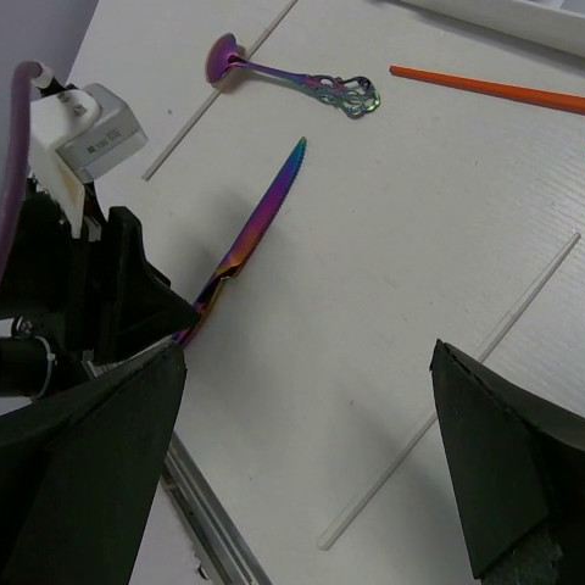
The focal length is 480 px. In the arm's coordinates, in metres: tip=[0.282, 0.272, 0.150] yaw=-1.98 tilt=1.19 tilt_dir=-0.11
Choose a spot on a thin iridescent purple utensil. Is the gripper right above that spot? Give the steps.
Thin iridescent purple utensil: pixel (356, 94)
Spot straight below the gripper: (464, 372)
Offset right in the image ≈ -0.061 m
Offset up in the image ≈ 0.185 m
Image right, in the arm's axes = (cos(yaw), sin(yaw)) = (cos(-1.98), sin(-1.98)) = (-0.398, -0.917)
Image up, in the arm's axes = (-sin(yaw), cos(yaw)) = (0.917, -0.398)
Move = offset right × image right + offset up × image up = -0.061 × (-0.398, -0.917) + 0.185 × (0.917, -0.398) = (0.194, -0.018) m
Goal = tip + move = (0.282, 0.272) + (0.194, -0.018) = (0.476, 0.254) m
Distance to move = √(0.194² + (-0.018)²) = 0.195 m
Lined up (within 0.02 m)? 0.195 ≥ 0.02, so no
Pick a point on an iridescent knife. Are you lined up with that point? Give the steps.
Iridescent knife: pixel (263, 213)
Spot straight below the gripper: (464, 372)
Offset right in the image ≈ -0.146 m
Offset up in the image ≈ 0.121 m
Image right, in the arm's axes = (cos(yaw), sin(yaw)) = (cos(-1.98), sin(-1.98)) = (-0.398, -0.917)
Image up, in the arm's axes = (-sin(yaw), cos(yaw)) = (0.917, -0.398)
Move = offset right × image right + offset up × image up = -0.146 × (-0.398, -0.917) + 0.121 × (0.917, -0.398) = (0.169, 0.086) m
Goal = tip + move = (0.282, 0.272) + (0.169, 0.086) = (0.451, 0.358) m
Distance to move = √(0.169² + 0.086²) = 0.190 m
Lined up (within 0.02 m)? 0.190 ≥ 0.02, so no
